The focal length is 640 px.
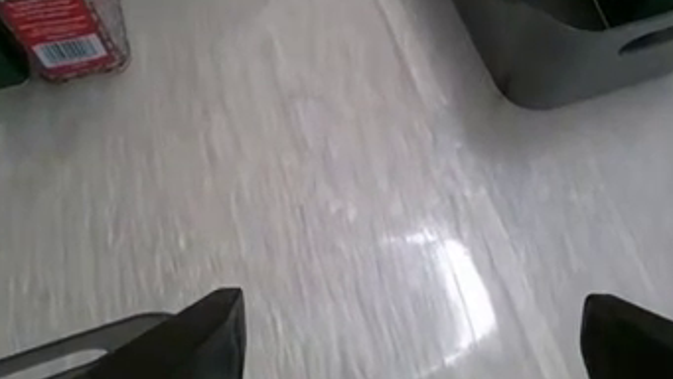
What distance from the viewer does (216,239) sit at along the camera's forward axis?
0.314m

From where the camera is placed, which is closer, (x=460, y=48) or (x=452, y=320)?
(x=452, y=320)

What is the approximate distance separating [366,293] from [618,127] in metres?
0.165

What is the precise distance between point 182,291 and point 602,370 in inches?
9.35

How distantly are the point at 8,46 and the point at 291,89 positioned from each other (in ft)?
0.468

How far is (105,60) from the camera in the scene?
1.111 feet

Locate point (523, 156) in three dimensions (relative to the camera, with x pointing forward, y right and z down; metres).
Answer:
(0.333, 0.099, -0.017)

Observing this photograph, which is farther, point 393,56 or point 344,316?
point 393,56

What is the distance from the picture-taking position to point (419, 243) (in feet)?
1.030

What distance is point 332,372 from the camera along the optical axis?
0.291 metres

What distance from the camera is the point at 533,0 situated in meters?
0.366

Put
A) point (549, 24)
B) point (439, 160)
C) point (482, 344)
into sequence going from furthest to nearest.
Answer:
1. point (439, 160)
2. point (482, 344)
3. point (549, 24)

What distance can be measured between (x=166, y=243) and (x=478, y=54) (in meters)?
0.196

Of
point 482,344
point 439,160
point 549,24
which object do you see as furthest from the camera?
point 439,160

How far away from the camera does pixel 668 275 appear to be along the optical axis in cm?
30.8

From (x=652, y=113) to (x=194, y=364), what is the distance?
1.084 ft

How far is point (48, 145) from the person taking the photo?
333mm

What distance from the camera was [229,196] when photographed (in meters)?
0.323

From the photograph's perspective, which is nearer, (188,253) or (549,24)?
(549,24)

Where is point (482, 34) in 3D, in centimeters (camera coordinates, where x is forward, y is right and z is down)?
(33.9, 7.8, -8.2)

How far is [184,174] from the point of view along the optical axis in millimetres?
327

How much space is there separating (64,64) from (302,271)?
16.3cm

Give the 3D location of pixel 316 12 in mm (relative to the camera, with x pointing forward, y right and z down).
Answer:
(365, -11, -100)
